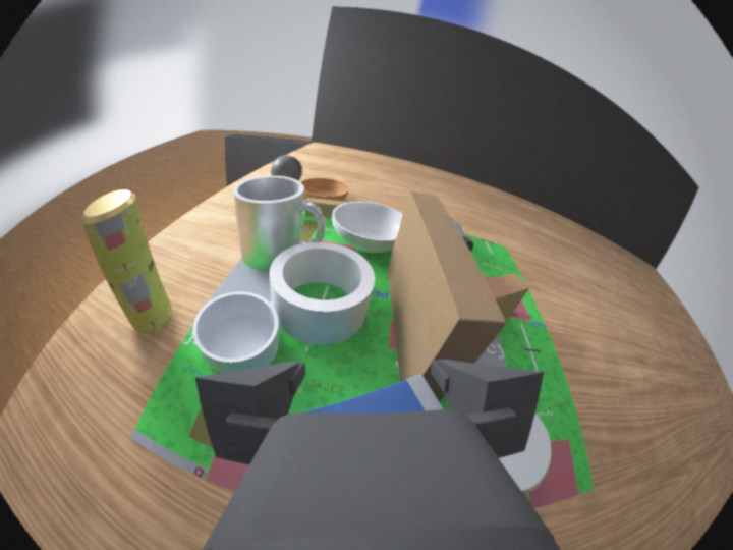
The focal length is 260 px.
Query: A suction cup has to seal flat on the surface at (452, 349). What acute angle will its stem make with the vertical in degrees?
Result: 90
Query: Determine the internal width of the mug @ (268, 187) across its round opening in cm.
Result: 7.3
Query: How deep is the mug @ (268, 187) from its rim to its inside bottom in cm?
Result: 8.8
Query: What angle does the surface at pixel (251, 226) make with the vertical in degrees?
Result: 1
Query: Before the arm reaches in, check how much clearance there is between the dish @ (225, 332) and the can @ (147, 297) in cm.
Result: 5.0
